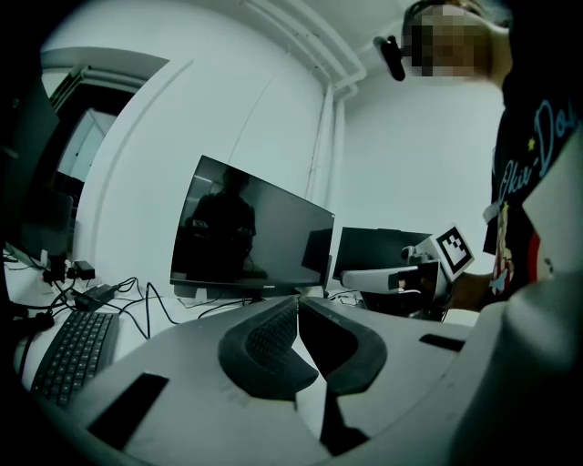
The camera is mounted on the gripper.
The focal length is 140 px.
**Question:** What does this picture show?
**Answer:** A wide-angle view past a gripper's dark fingers shows a white-walled room with dark monitors, a keyboard, tangled cables and a person in a dark printed top standing on the right.

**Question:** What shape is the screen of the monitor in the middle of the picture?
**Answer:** The screen is rectangular.

**Question:** Tell me the distance from the viewpoint to the dark flat monitor at 250,233. In inches, please. Roughly is fine.
**Answer:** Approximately 17 in.

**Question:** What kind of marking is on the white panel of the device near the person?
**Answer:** It has a black and white square marker pattern, like a simple pixelated code.

